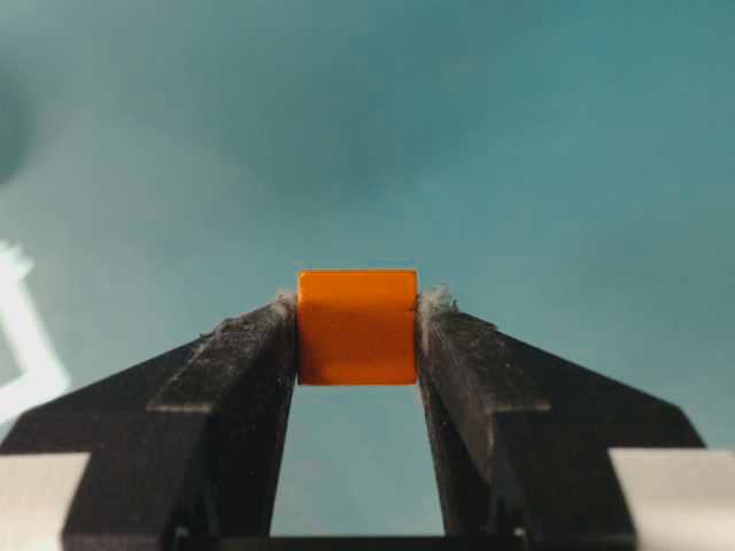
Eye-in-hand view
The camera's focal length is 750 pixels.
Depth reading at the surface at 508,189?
~27.9 cm

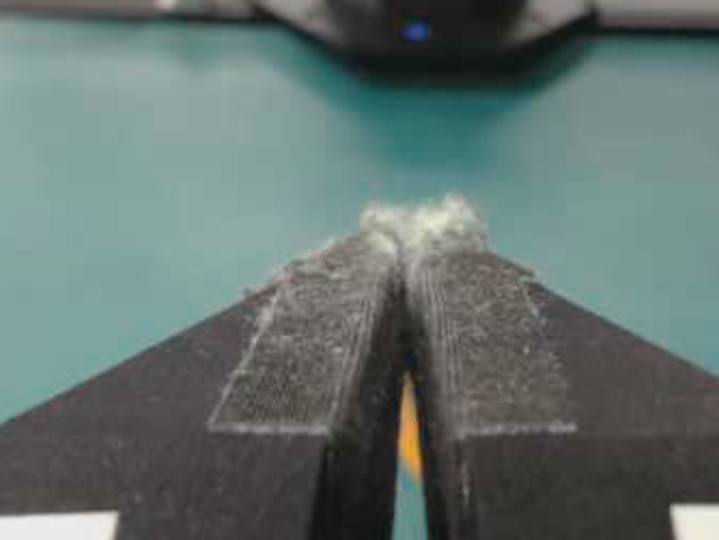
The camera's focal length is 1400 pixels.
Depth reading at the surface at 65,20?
~78.8 cm

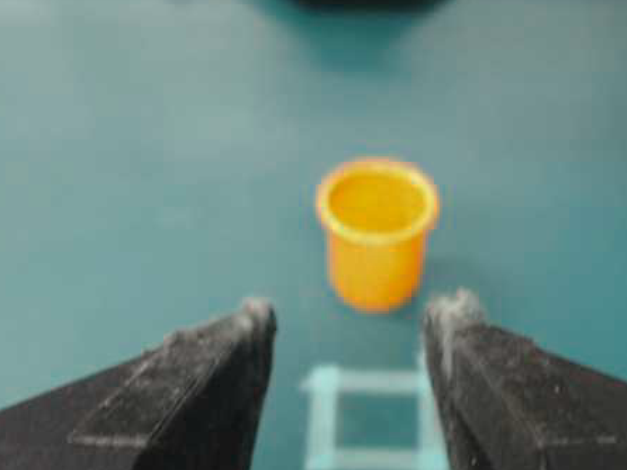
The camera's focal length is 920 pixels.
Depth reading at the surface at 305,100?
~60.3 cm

